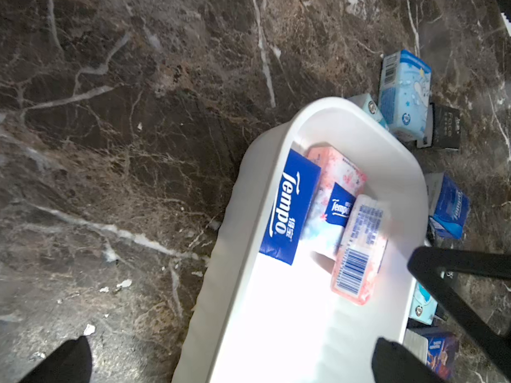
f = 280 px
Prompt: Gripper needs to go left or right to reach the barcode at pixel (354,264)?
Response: right

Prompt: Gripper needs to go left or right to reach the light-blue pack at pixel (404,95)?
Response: right

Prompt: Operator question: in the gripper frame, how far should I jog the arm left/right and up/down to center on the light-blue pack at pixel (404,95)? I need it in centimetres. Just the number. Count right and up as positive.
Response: [16.2, 4.7]

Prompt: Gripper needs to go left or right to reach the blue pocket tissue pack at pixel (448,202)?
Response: right

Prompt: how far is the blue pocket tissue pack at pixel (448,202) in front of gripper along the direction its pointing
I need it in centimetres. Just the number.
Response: 22.1

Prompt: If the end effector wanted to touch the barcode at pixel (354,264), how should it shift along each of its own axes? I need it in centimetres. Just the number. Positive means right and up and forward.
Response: [8.9, -5.3, 10.7]

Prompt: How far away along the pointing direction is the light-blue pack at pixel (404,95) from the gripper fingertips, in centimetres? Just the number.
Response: 22.1

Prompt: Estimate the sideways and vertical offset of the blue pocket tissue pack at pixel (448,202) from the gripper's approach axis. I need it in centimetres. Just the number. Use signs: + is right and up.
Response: [24.2, -6.3]

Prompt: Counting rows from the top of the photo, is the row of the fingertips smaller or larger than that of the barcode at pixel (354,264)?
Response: larger

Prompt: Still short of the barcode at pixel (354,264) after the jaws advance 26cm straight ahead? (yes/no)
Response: no

